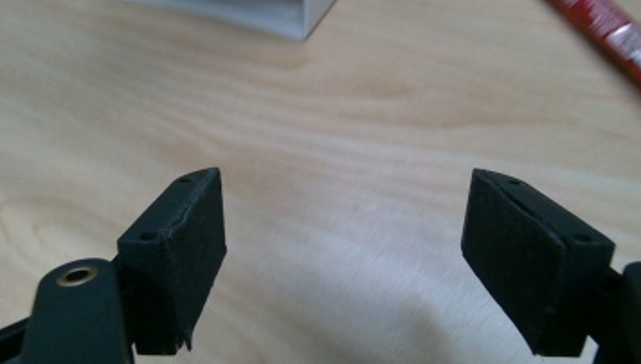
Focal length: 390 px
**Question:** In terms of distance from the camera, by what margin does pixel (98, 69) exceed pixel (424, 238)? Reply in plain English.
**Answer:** Close to 6.2 centimetres.

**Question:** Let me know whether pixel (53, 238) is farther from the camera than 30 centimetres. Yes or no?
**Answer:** no

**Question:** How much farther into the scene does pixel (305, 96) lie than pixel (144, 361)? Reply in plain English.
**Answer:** 6.2 centimetres, approximately.

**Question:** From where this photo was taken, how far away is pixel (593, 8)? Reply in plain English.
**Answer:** That's 18.9 centimetres.

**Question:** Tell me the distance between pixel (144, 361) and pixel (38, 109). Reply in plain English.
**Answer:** Just about 13.9 centimetres.

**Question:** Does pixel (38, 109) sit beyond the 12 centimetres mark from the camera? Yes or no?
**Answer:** yes

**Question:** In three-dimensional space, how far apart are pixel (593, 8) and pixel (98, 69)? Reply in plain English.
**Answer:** I'd say 24.8 centimetres.

